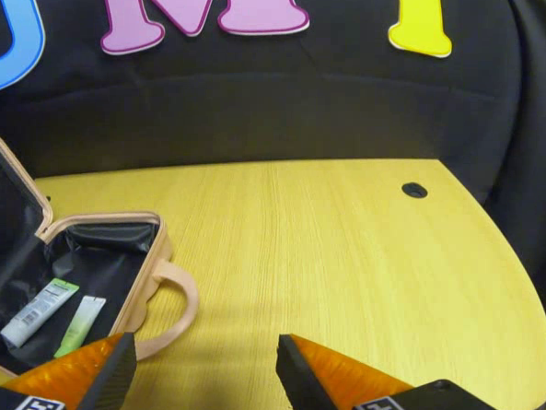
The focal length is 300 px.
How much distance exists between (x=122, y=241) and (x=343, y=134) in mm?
499

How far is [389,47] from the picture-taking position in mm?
458

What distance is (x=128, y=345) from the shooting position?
0.115m

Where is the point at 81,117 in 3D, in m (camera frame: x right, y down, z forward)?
(-0.386, -0.217, 0.493)

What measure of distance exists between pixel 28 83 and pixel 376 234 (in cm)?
74.2

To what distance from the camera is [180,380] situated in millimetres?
267

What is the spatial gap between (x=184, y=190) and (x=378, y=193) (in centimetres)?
40.1

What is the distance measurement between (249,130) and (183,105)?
14.4 cm

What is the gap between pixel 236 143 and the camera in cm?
60.6

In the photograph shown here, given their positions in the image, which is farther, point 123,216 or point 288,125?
point 288,125

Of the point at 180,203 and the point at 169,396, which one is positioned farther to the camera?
the point at 180,203

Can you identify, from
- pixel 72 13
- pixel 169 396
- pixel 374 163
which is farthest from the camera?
pixel 374 163

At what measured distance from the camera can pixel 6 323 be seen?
25.7 cm

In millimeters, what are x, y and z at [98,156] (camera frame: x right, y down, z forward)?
(-393, -133, 578)

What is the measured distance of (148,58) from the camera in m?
0.430

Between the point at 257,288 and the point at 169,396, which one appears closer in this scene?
the point at 169,396

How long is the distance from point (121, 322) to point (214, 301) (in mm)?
138

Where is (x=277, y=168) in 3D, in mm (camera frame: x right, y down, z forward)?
(12, -93, 657)

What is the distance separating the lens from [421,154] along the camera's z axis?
661mm

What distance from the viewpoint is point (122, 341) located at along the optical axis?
0.115 meters

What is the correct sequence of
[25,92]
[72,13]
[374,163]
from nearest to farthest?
[72,13] → [25,92] → [374,163]

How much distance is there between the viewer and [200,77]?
47.9cm

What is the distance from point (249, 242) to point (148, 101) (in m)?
0.358
